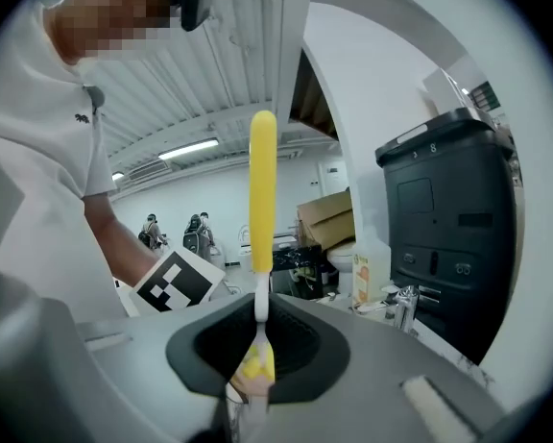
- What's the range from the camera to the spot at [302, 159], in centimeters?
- Roughly 359.9 cm from the viewpoint.
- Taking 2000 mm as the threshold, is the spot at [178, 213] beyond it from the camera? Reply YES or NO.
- YES.
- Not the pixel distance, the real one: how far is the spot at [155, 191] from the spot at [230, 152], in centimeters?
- roughly 250.8 cm
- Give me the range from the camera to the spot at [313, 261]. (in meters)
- 1.026 m from the camera.
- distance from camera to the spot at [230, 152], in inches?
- The camera is 134.6 in from the spot at [230, 152].
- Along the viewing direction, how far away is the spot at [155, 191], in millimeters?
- That's 3360 mm.
